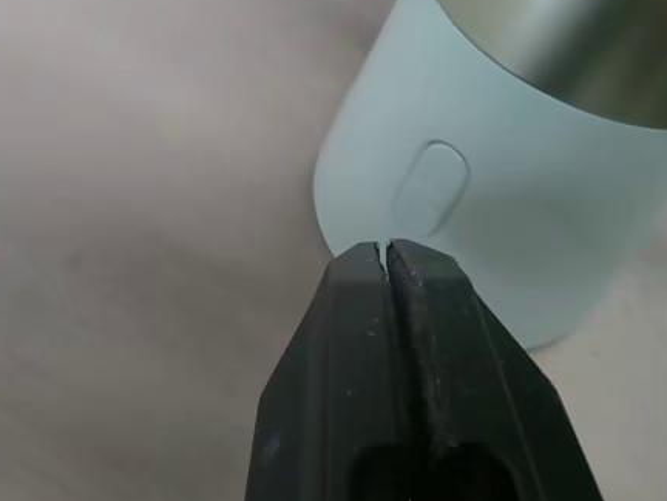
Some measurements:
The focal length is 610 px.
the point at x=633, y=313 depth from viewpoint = 15 cm
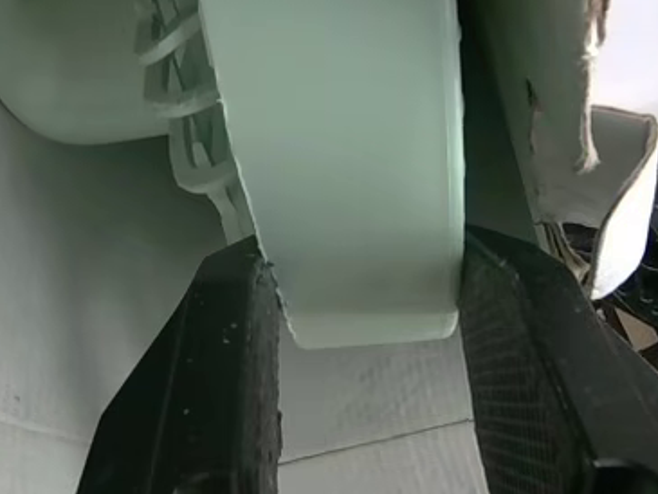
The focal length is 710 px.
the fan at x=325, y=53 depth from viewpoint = 7 cm
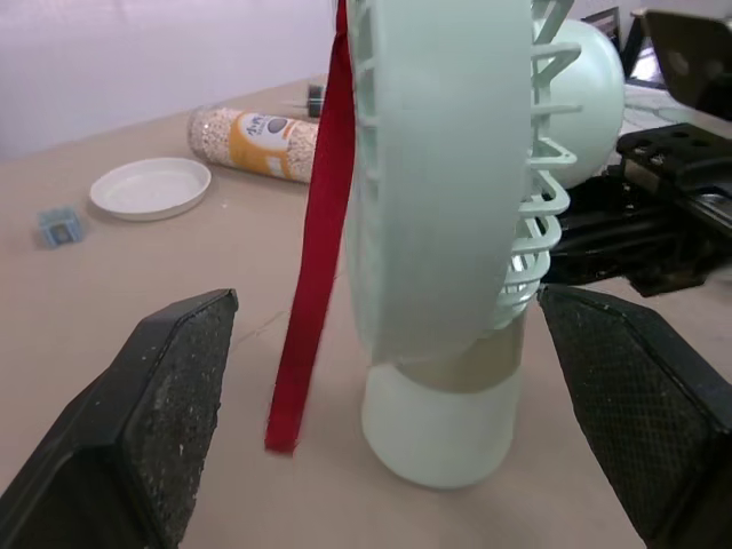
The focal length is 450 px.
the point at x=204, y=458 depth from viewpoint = 8 cm
